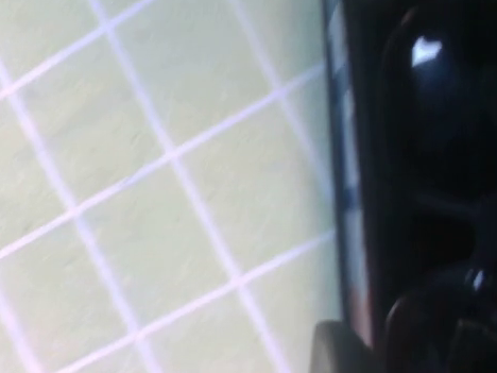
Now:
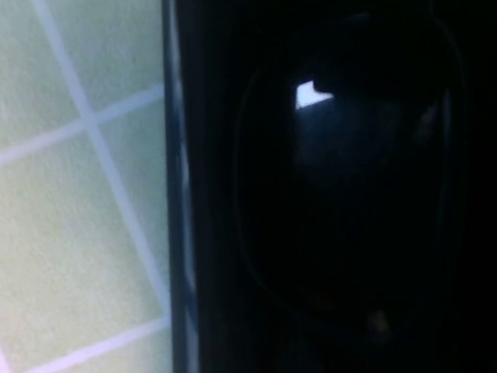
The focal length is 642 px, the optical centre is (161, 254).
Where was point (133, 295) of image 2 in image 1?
[321, 213]
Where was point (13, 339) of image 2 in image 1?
[239, 250]
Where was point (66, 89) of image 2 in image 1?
[264, 75]
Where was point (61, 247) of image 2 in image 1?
[267, 183]
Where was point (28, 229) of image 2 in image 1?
[244, 173]
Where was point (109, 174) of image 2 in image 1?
[298, 129]
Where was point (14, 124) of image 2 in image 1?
[230, 104]
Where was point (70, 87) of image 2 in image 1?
[267, 73]
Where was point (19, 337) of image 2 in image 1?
[243, 248]
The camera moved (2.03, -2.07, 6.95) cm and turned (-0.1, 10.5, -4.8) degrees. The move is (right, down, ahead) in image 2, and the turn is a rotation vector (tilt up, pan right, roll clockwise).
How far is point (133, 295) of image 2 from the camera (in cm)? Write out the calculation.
In image 1: (321, 213)
Lens distortion: small
With the camera's turn undone = (321, 213) rotated by (0.1, -10.5, 4.8) degrees = (203, 221)
Parallax in y = 221 − 295 = -74 px
Pixels from centre = 221 − 254 = -33 px
Depth = (focal length × move down − pixels from centre × move ahead) / parallax = (642 × (-2.07) − (-33) × 6.95) / (-74) = (-1328.94 − (-229.35)) / (-74) = -1099.59 / (-74) = 14.9 cm
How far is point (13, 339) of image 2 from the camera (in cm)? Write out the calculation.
In image 1: (239, 250)
Lens distortion: small
With the camera's turn undone = (239, 250) rotated by (0.1, -10.5, 4.8) degrees = (121, 250)
Parallax in x = 121 − 13 = 108 px
Pixels from centre = 121 − 161 = -40 px
Depth = (focal length × move right − pixels from centre × move ahead) / parallax = (642 × 2.03 − (-40) × 6.95) / 108 = (1303.26 − (-278)) / 108 = 1581.26 / 108 = 14.6 cm
